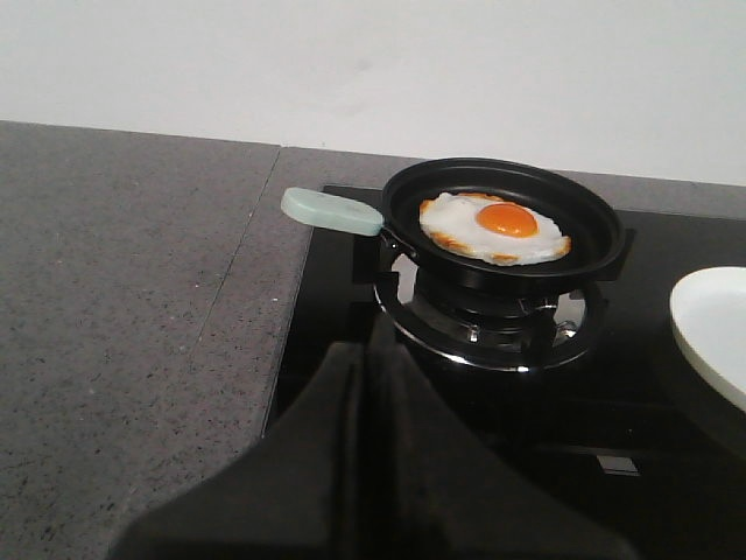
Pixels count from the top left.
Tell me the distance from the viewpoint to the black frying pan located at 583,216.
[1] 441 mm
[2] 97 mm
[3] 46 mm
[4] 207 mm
1
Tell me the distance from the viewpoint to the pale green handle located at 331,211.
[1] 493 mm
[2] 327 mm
2
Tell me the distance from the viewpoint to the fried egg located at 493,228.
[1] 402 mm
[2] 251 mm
1
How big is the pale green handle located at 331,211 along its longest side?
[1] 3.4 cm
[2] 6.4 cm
2
